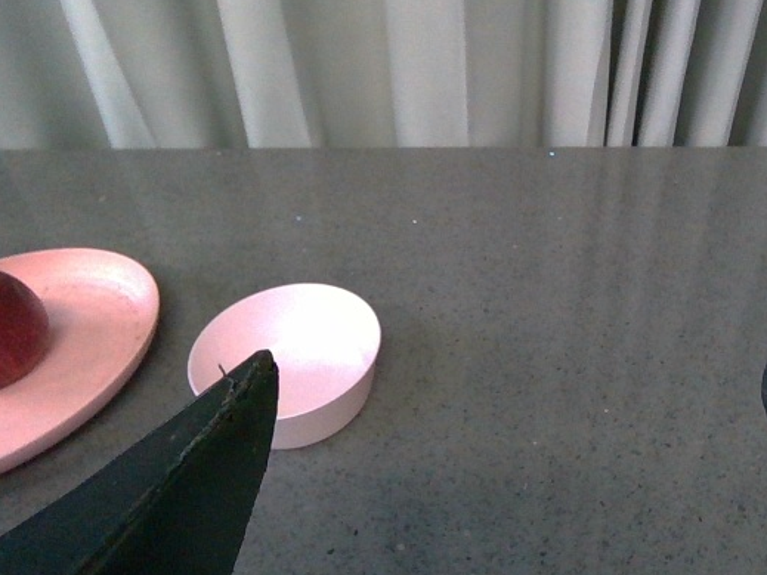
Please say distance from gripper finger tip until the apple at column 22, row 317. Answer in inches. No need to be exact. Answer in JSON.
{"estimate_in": 17}
